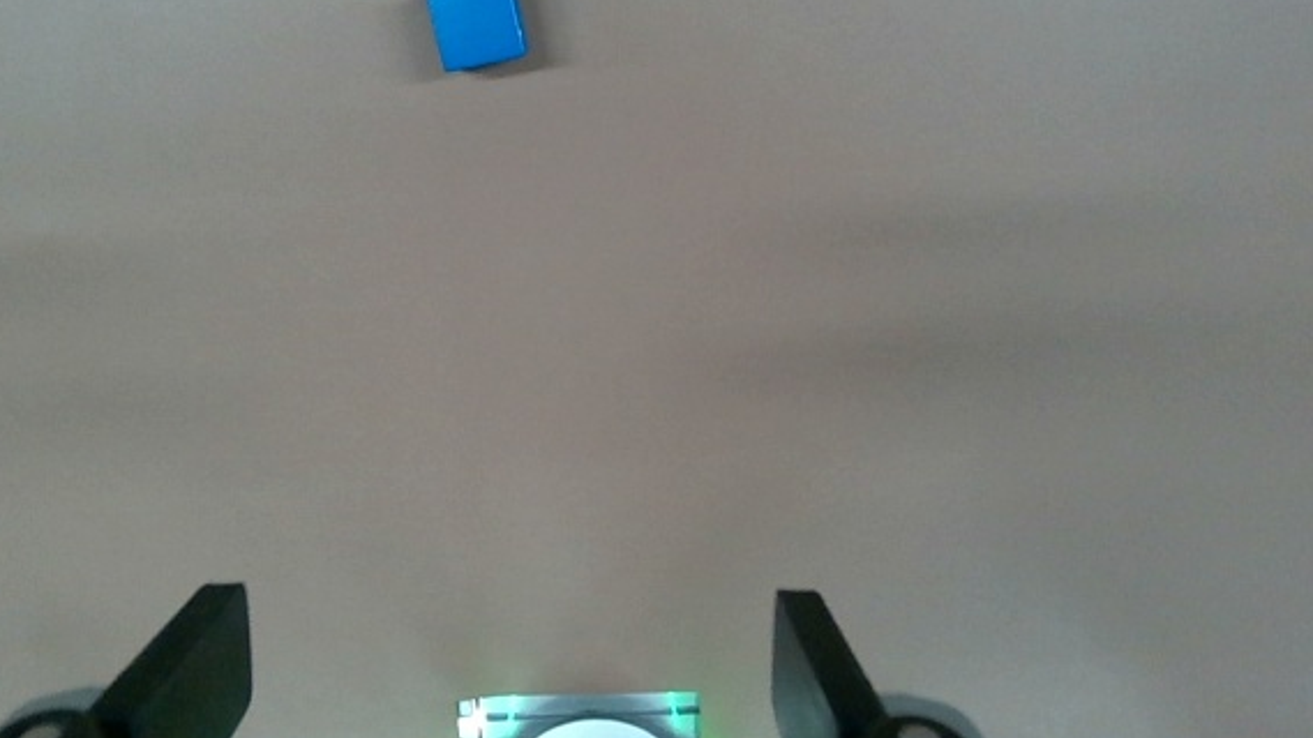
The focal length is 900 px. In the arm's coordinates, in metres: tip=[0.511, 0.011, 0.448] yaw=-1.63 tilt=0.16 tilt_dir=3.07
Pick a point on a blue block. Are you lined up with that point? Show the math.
Blue block: at (474, 8)
Going straight down, the gripper lands at: (557, 195)
Offset right in the image ≈ -0.046 m
Offset up in the image ≈ 0.119 m
Image right, in the arm's axes = (cos(yaw), sin(yaw)) = (cos(-1.63), sin(-1.63)) = (-0.059, -0.998)
Image up, in the arm's axes = (-sin(yaw), cos(yaw)) = (0.998, -0.059)
Move = offset right · image right + offset up · image up = -0.046 · (-0.059, -0.998) + 0.119 · (0.998, -0.059) = (0.121, 0.039) m
New position = tip + move = (0.511, 0.011) + (0.121, 0.039) = (0.632, 0.050) m
Length of the move = √(0.121² + 0.039²) = 0.127 m
Lined up (within 0.02 m)? 0.127 ≥ 0.02, so no
